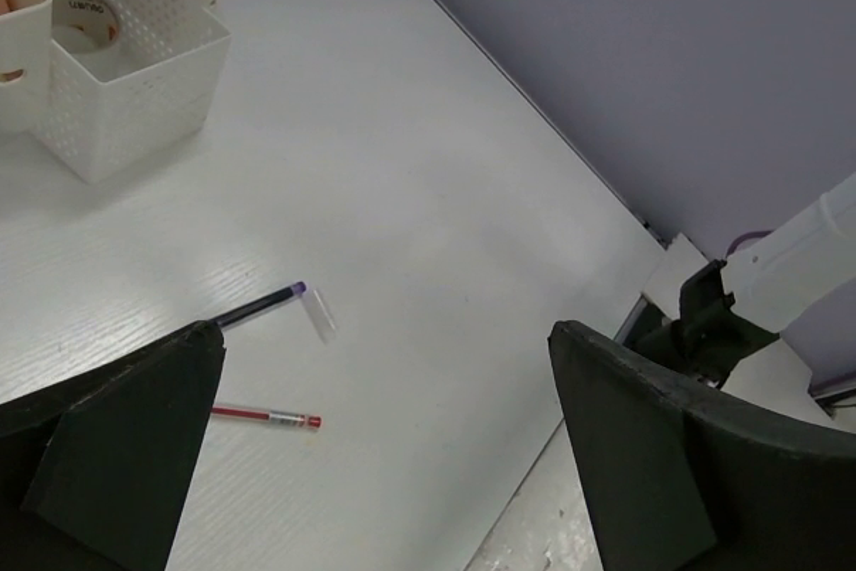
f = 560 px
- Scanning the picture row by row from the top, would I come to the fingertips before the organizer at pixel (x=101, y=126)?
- no
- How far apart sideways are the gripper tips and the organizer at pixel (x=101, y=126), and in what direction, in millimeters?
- left: 190 mm
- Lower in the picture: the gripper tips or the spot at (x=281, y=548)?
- the spot at (x=281, y=548)
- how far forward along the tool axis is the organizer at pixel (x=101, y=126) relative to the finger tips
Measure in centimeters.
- ~21.4 cm
